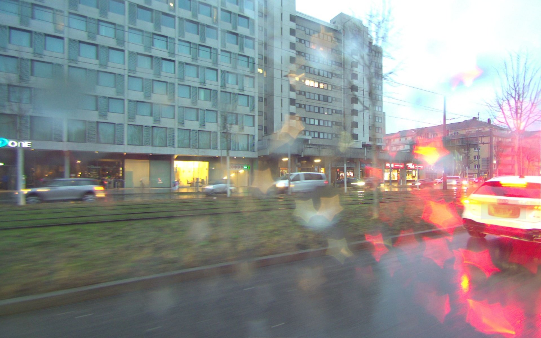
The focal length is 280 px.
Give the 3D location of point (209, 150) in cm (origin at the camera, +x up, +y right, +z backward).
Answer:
(270, -859, -3801)

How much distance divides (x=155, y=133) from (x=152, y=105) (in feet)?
10.6

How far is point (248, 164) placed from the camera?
43.1 m

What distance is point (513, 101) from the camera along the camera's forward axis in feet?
43.0

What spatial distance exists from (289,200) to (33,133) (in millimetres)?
30444

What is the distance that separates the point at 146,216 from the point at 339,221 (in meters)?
5.59

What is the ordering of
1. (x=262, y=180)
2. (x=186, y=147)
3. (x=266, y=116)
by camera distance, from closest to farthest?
(x=186, y=147) < (x=262, y=180) < (x=266, y=116)

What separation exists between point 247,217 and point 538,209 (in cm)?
640

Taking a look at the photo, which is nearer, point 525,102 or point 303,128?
point 525,102

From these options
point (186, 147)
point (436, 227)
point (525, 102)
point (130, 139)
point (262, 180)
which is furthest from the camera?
point (262, 180)

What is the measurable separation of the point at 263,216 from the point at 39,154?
33629 mm

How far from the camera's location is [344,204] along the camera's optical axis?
11.3 meters

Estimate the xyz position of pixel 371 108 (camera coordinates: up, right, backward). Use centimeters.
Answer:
(173, 285, -795)

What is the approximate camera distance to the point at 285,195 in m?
17.1

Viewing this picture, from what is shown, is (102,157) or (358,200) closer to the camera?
(358,200)

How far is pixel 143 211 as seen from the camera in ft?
30.7

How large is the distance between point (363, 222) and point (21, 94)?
15.9 m

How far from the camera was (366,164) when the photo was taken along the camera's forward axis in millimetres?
7949

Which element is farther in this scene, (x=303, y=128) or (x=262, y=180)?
(x=303, y=128)

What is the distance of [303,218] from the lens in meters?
8.22

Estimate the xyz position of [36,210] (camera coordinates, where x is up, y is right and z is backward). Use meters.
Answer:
(-1.30, -8.17, -9.60)

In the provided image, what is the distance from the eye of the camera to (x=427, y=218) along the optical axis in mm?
8207

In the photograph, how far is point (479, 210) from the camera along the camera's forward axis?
5579 millimetres
